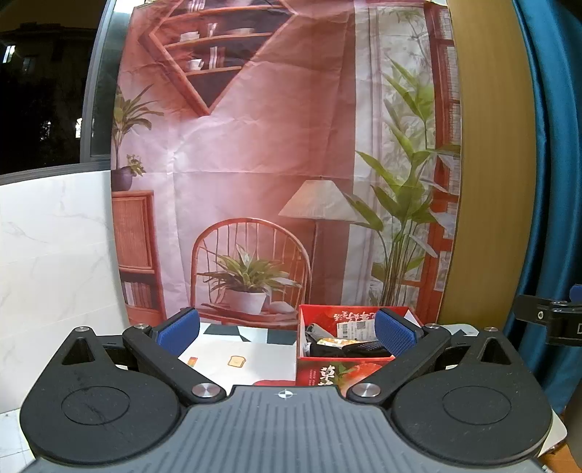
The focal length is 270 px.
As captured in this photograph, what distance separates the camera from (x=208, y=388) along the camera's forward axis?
0.193 feet

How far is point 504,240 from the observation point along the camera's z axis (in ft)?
2.257

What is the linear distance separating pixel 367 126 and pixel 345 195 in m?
0.225

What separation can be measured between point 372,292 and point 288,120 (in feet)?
1.997

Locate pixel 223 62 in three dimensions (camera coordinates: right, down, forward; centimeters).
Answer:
(-20.0, -55.7, 69.3)

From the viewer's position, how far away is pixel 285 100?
73.4 cm

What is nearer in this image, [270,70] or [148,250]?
[270,70]

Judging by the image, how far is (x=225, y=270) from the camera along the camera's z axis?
86.7 centimetres

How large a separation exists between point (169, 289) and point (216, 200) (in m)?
0.366

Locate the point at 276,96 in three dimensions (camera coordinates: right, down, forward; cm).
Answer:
(-3.5, -43.3, 72.9)

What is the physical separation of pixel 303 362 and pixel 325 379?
58mm

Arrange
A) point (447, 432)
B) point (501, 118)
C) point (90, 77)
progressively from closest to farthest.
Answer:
point (447, 432) → point (501, 118) → point (90, 77)

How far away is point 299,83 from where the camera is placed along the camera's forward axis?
71.5 centimetres

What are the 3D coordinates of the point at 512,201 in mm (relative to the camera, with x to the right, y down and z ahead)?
(733, -130, 654)

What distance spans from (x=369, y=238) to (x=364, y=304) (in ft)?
0.752

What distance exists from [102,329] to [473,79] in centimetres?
177.7

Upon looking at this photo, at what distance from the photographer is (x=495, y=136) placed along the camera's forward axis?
643mm

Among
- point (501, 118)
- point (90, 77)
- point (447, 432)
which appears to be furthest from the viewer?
point (90, 77)

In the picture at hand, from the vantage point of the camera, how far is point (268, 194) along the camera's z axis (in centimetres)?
80.4

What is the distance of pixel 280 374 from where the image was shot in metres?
0.574

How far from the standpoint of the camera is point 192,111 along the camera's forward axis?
74.2 cm
